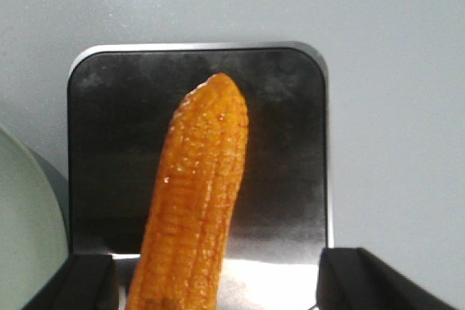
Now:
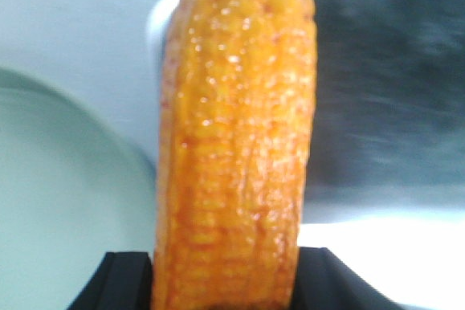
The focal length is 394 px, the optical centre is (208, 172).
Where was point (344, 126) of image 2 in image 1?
hidden
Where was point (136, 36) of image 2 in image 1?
[48, 82]
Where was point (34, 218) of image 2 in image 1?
out of view
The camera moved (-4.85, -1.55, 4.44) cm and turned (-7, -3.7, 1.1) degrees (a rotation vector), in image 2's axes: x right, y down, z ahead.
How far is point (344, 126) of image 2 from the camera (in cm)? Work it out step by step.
Match in image 1: hidden, so can't triangulate
Estimated depth ≈ 16.1 cm
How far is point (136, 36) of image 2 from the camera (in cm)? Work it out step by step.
Match in image 1: (48, 82)
Lens distortion: small
Without the rotation = (48, 82) rotated by (7, 3.7, -1.1) degrees = (70, 35)
Disparity in x = 70 − 136 = -66 px
Pixels from centre = 70 − 208 = -138 px
Depth = (focal length × move right − pixels from centre × move ahead) / disparity = (394 × (-4.85) − (-138) × 4.44) / (-66) = (-1910.9 − (-612.72)) / (-66) = -1298.18 / (-66) = 19.7 cm
